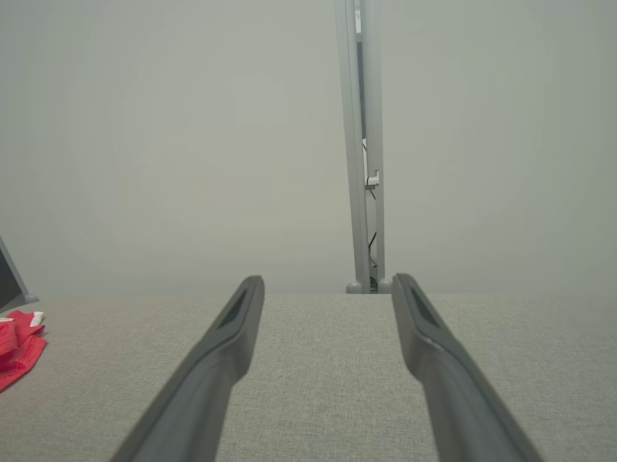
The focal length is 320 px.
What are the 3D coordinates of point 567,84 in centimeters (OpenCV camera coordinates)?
(46.1, -26.2, 54.8)

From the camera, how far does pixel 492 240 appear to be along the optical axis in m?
0.658

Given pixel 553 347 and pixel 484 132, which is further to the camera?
pixel 484 132

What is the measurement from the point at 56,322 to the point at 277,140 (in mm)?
496

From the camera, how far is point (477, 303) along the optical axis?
0.397 m

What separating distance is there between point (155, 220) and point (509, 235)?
80.5 centimetres

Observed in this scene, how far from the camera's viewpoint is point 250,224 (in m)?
0.745

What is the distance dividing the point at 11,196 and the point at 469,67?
1.098m

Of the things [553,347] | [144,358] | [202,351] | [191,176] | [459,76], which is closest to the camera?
[202,351]

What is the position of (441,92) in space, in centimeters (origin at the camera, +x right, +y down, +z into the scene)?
(24.8, -25.9, 59.8)

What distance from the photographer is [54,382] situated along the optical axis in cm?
32.9

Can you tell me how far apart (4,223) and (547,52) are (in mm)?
1303

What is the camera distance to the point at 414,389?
0.260 m

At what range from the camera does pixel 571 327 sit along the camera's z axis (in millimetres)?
324

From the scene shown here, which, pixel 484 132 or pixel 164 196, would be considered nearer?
pixel 484 132

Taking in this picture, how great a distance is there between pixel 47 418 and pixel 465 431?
0.378 m

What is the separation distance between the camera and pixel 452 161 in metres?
0.629

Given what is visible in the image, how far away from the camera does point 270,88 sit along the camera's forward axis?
650mm

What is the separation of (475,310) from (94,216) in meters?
0.865

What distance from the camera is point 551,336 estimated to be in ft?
1.022

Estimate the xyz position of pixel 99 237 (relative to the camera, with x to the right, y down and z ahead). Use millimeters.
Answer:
(-532, 18, 826)

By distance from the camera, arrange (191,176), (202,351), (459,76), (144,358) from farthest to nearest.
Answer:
(191,176)
(459,76)
(144,358)
(202,351)
